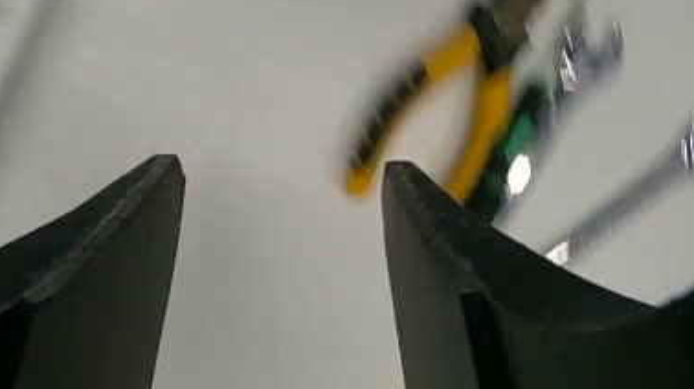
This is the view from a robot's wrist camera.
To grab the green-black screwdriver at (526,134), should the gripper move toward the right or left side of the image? Right.
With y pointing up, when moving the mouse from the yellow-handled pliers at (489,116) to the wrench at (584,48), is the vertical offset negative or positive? Positive.
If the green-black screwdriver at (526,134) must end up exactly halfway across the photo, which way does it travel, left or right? Left.
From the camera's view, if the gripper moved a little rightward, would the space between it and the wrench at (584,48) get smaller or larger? Smaller.
